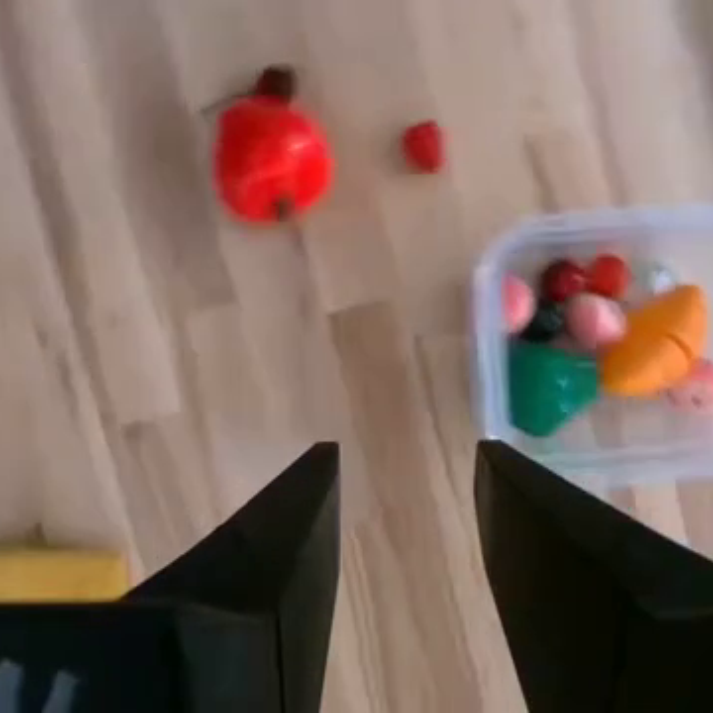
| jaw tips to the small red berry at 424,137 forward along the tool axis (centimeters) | 26 |
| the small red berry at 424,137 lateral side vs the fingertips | right |
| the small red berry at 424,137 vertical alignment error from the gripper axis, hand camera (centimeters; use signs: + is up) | +5 |
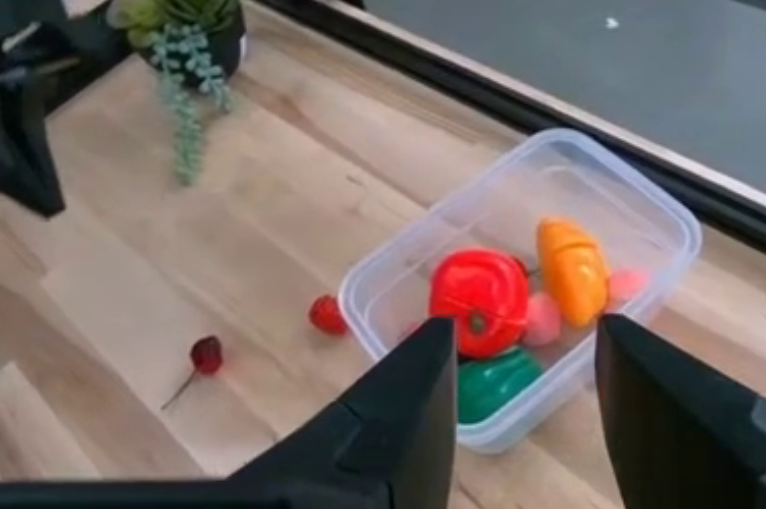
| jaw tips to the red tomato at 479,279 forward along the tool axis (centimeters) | 23 |
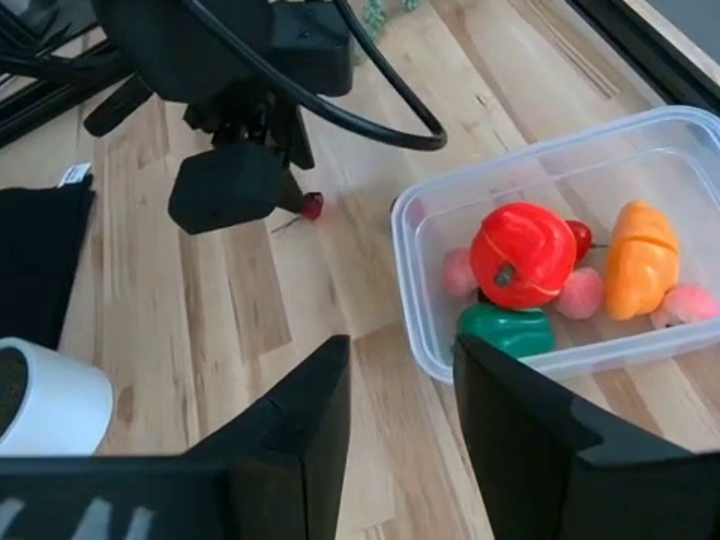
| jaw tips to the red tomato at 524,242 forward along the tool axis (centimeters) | 16 |
